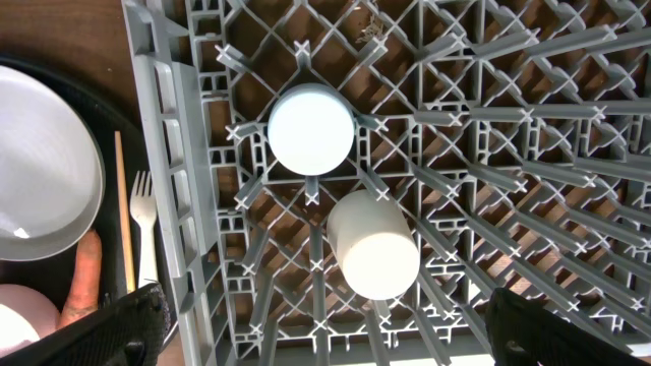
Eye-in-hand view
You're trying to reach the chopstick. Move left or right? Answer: left
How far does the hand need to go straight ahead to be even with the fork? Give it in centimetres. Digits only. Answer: 21.4
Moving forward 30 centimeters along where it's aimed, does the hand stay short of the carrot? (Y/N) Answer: N
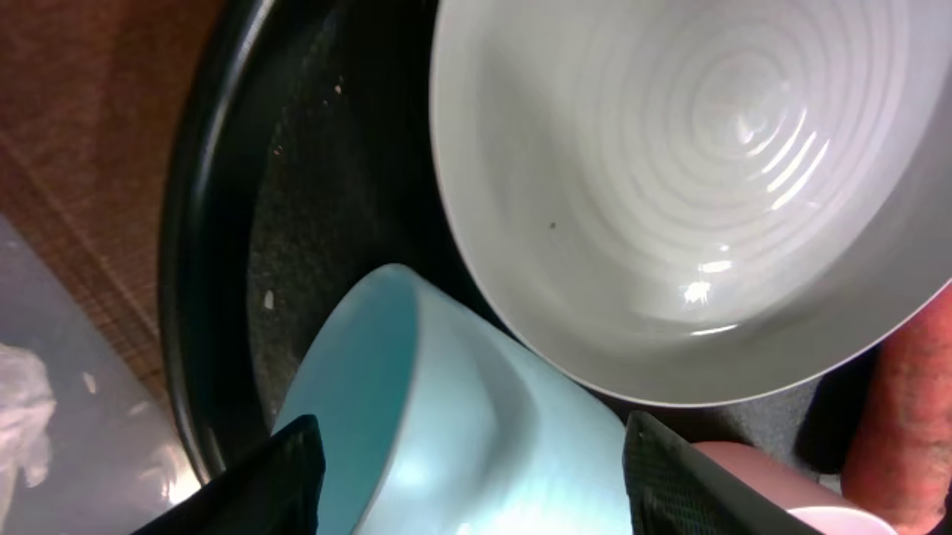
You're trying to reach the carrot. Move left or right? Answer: right
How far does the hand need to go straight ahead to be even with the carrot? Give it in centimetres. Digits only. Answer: 6.1
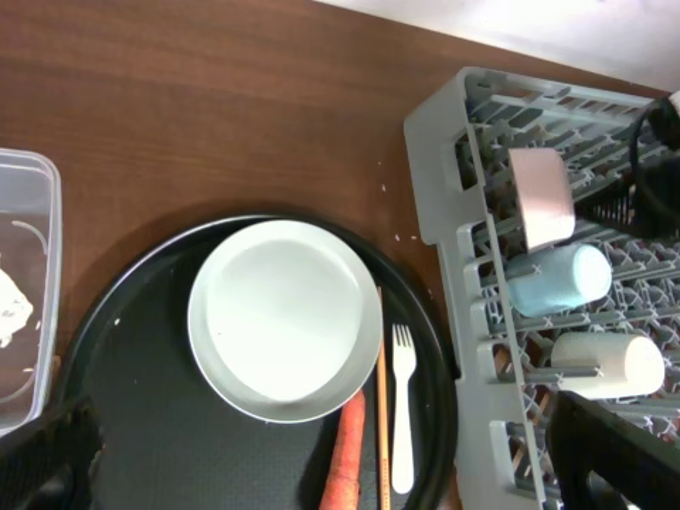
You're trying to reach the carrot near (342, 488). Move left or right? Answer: right
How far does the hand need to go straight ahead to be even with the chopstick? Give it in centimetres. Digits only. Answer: 30.1
